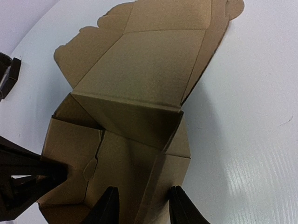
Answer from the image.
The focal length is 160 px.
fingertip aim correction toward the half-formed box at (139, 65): left: 0.003 meters; up: 0.067 meters
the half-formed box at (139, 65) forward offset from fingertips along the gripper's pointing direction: 0.064 meters
